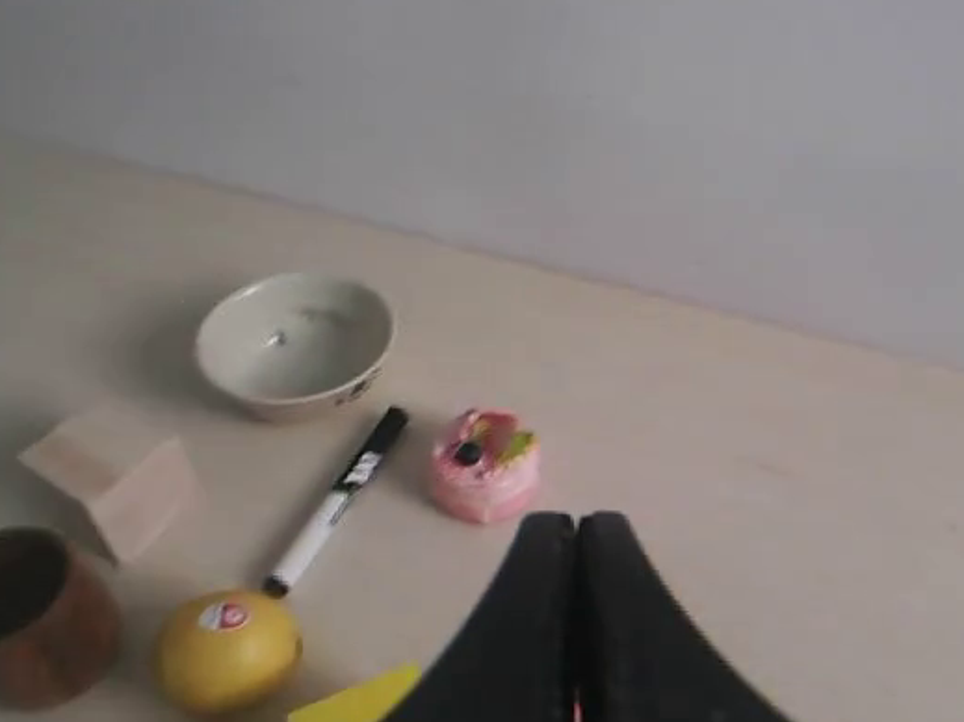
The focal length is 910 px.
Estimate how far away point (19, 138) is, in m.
0.867
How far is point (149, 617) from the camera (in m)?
0.512
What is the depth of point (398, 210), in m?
0.765
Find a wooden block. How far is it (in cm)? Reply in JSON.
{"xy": [130, 474], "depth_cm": 51.1}
